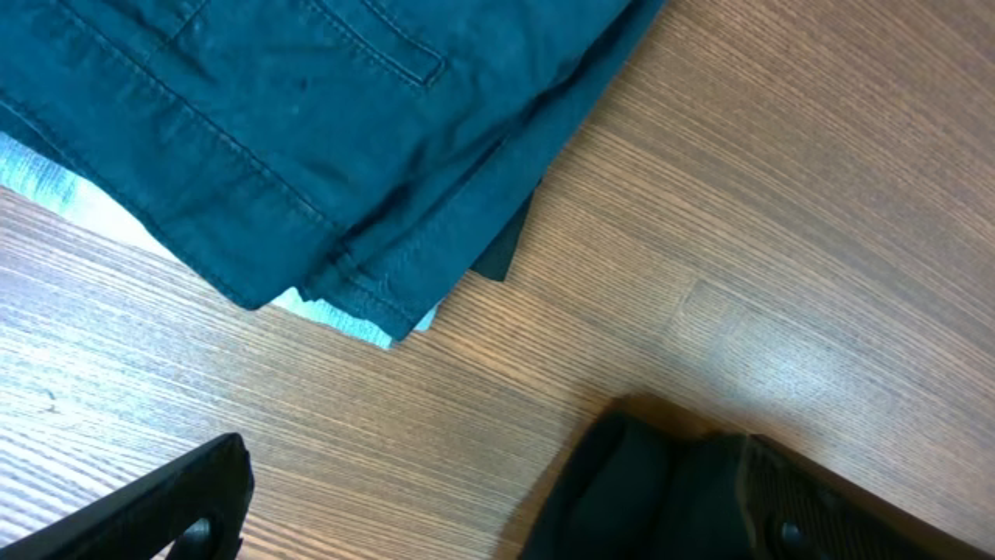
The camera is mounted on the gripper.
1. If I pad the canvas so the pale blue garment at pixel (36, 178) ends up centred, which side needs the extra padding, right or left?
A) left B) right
A
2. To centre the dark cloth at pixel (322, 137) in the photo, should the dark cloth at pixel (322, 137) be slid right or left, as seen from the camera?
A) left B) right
B
